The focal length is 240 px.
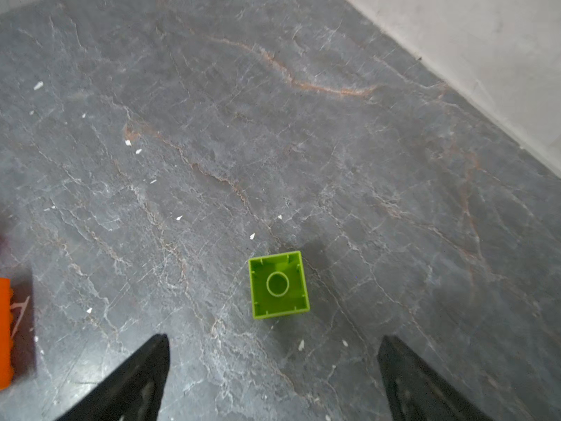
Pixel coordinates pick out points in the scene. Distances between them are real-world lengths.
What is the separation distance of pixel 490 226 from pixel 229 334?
19.1 centimetres

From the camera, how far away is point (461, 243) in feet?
0.535

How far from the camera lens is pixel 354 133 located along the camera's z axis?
0.650 ft

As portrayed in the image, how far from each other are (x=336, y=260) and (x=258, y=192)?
0.238 ft

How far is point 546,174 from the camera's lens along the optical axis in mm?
182

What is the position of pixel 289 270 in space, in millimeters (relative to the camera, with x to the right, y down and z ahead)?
(5, 34, 143)

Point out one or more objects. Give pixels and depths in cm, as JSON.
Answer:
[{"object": "lime square brick", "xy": [278, 283], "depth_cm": 13.9}]

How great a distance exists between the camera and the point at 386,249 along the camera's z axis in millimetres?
163

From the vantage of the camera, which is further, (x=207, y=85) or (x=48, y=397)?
(x=207, y=85)

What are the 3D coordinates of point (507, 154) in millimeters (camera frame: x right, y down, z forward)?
(180, -41, 188)

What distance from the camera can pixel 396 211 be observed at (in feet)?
0.566

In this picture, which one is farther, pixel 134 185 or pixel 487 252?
pixel 134 185

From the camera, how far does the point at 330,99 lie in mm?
212

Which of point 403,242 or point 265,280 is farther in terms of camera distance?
point 403,242

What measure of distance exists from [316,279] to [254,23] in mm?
254

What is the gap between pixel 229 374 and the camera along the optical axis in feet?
0.453

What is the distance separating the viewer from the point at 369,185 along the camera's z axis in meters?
0.180

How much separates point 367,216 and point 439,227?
5.0 cm
